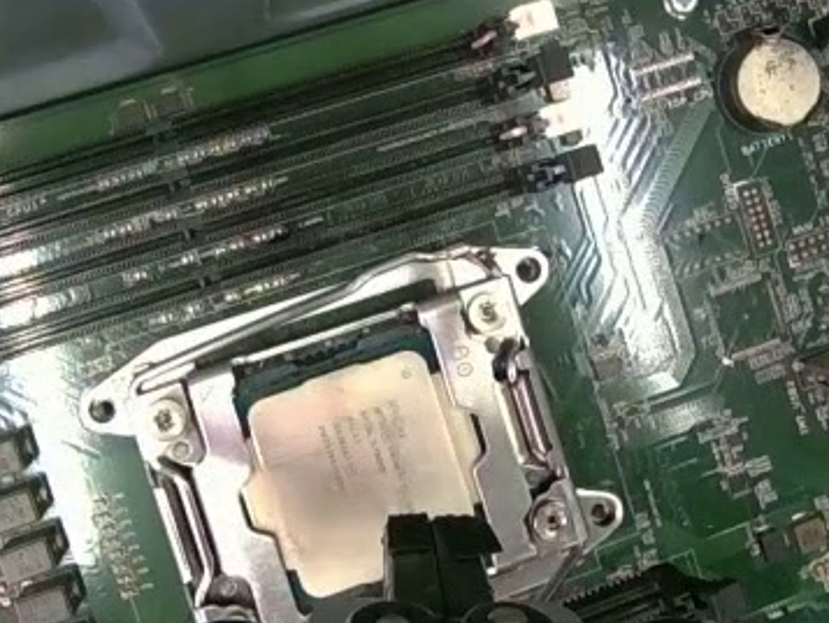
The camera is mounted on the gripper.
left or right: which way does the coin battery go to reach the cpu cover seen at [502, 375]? left
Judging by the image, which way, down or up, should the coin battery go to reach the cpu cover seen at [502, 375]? down
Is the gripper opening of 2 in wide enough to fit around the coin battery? yes
